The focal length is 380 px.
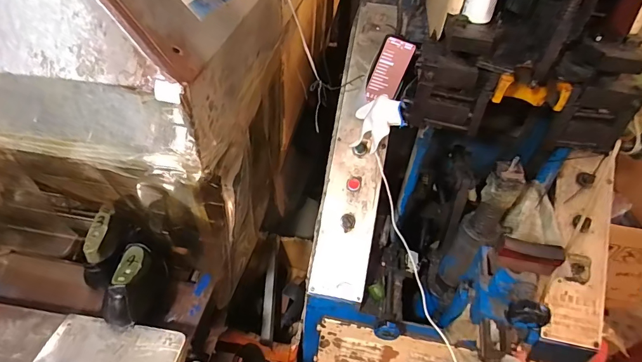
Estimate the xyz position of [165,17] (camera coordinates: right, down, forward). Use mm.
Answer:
(-204, -215, 501)

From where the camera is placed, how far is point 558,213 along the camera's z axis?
0.87m

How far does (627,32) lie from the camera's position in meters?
0.62

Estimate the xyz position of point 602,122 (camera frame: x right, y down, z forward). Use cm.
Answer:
(49.8, -10.3, 67.4)

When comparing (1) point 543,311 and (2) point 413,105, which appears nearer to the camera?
(1) point 543,311

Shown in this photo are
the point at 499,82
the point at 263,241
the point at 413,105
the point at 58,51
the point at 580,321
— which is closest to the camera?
the point at 58,51

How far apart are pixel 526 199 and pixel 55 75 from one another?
33.82 inches

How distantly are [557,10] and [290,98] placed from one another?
69.5cm

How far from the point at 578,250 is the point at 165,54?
940mm

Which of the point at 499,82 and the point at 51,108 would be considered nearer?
the point at 51,108

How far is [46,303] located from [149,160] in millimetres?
461

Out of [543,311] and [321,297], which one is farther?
[321,297]

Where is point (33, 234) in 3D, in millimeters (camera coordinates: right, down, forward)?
(-656, 123, 870)

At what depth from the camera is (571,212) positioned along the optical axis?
849 millimetres

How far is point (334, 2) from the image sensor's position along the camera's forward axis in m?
2.01

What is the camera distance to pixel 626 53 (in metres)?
0.59

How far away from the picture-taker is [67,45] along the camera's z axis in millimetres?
467

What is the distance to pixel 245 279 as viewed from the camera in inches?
52.73

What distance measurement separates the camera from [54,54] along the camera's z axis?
471 mm

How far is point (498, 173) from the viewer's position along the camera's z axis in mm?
662

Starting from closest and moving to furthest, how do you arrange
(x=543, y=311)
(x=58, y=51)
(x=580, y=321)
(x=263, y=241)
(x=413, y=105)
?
(x=58, y=51) < (x=543, y=311) < (x=413, y=105) < (x=580, y=321) < (x=263, y=241)

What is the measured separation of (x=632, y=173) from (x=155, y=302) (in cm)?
151.4

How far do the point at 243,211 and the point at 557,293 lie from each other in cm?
72.5
